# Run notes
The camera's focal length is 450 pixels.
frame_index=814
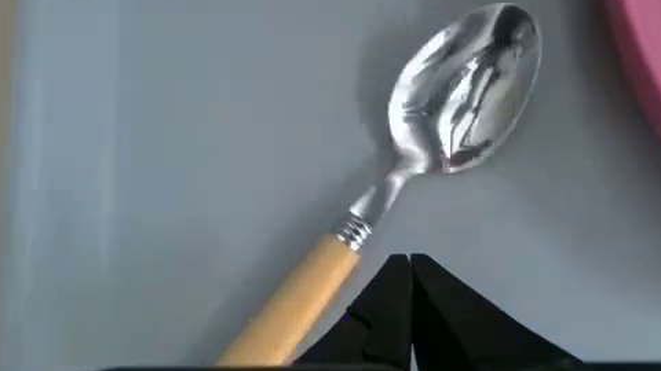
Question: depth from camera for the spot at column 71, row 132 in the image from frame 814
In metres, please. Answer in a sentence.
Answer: The camera depth at the spot at column 71, row 132 in the image from frame 814 is 0.160m.

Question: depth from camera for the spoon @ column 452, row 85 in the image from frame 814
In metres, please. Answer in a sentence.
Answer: Looking through the camera, the spoon @ column 452, row 85 in the image from frame 814 is about 0.158m away.

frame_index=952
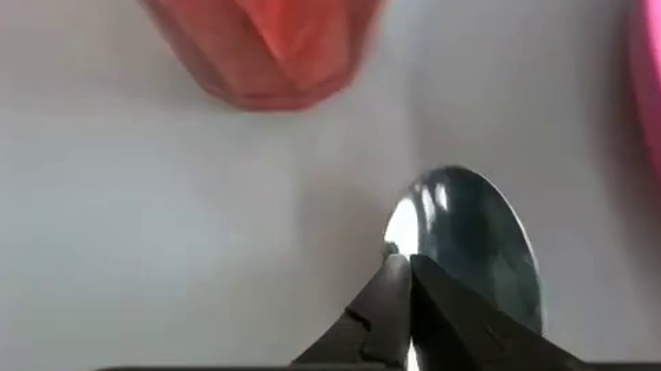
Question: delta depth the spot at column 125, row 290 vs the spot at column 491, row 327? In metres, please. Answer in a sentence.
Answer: From the viewpoint, the spot at column 125, row 290 is farther than the spot at column 491, row 327 by approximately 0.050m.

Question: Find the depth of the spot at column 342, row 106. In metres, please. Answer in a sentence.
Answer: The spot at column 342, row 106 has a depth from the camera of 0.132m.

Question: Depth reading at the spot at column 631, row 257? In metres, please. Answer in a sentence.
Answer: The spot at column 631, row 257 appears at a camera distance of 0.121m.

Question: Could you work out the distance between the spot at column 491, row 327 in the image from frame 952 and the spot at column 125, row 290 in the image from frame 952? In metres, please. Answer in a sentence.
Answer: The segment joining the spot at column 491, row 327 in the image from frame 952 and the spot at column 125, row 290 in the image from frame 952 has a length of 0.091m.

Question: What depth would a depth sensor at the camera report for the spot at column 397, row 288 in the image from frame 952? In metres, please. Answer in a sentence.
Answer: Looking through the camera, the spot at column 397, row 288 in the image from frame 952 is about 0.083m away.

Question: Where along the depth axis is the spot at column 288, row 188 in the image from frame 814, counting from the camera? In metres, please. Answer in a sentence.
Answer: Relative to the camera, the spot at column 288, row 188 in the image from frame 814 sits at a depth of 0.154m.

